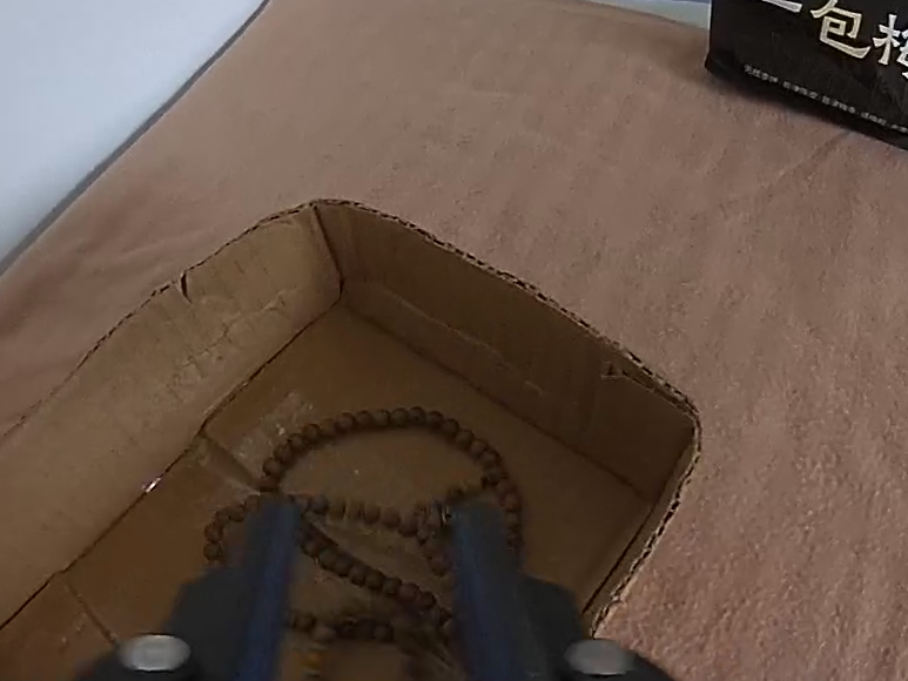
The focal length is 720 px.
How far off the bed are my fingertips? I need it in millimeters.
I'd estimate 114 millimetres.
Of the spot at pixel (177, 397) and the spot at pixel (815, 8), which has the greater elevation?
It's the spot at pixel (815, 8).
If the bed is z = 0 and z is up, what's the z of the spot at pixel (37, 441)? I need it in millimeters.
It's 53 millimetres up.
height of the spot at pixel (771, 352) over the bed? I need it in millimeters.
Its height is 0 millimetres.
